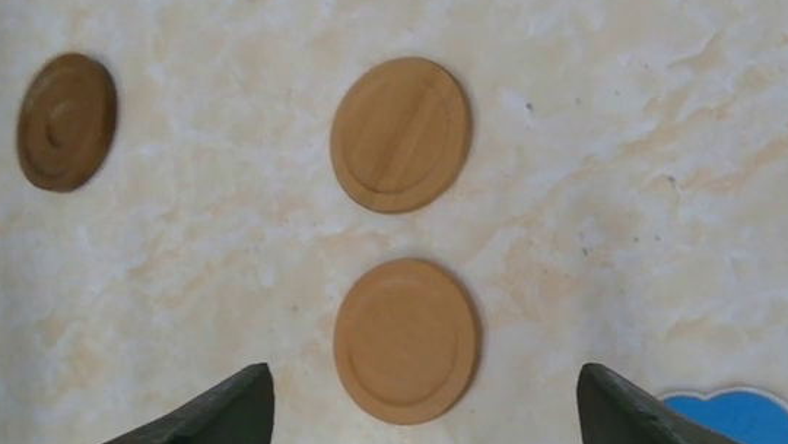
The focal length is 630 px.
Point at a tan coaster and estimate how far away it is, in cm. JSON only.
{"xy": [66, 124], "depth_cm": 49.2}
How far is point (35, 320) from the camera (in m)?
0.50
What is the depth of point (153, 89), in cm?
46.0
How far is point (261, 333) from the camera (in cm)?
39.7
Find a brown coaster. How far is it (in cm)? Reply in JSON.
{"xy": [402, 132], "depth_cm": 35.9}
